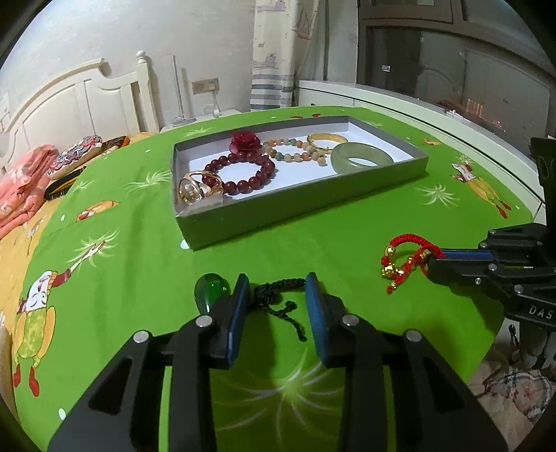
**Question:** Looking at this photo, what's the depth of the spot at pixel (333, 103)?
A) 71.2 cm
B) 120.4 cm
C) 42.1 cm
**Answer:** A) 71.2 cm

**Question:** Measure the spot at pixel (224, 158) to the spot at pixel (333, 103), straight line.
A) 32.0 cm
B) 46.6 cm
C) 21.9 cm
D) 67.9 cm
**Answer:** D) 67.9 cm

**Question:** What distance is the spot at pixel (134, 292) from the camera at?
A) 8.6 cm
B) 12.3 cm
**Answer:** B) 12.3 cm

